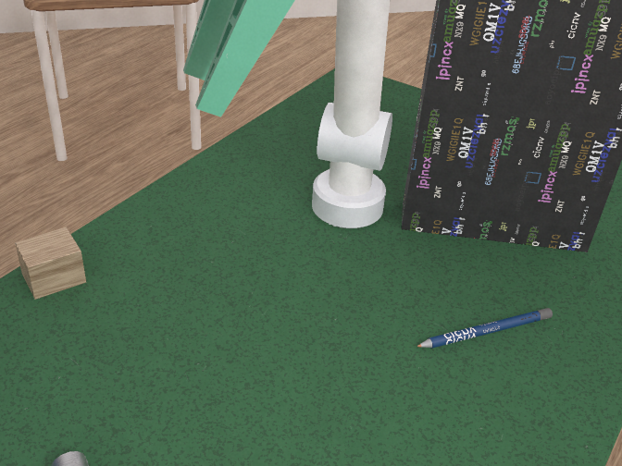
Would pixel [478, 136] be more than 60in from the camera in this shot?
no

Would pixel [596, 103] be more than 60in from the camera in this shot?
no

Would the block @ [51, 263] be more than 50in from the camera in this shot?
no

Would the pen @ [487, 328] be more than 12in from the camera in this shot?
yes

Would pixel [404, 162] be more than 28in from the camera in this shot?
yes

